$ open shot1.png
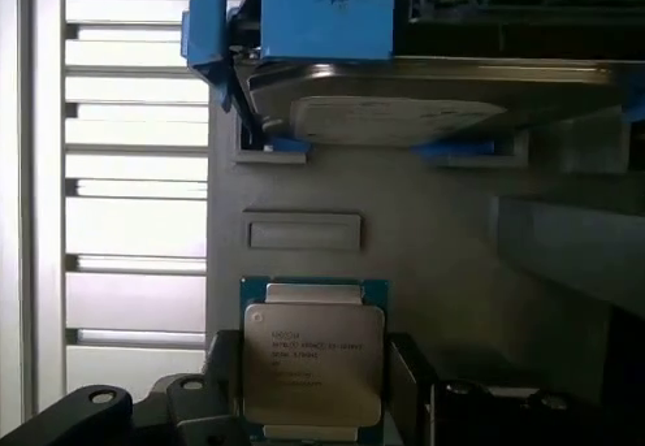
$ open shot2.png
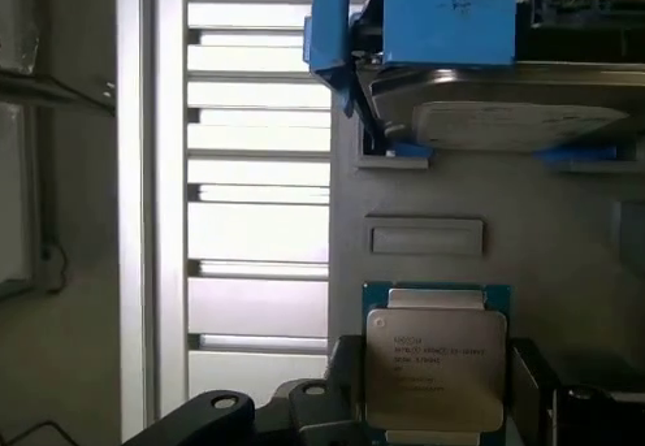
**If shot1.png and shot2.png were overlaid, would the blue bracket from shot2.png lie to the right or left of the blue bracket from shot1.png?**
Right.

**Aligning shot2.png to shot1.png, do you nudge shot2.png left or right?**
Left.

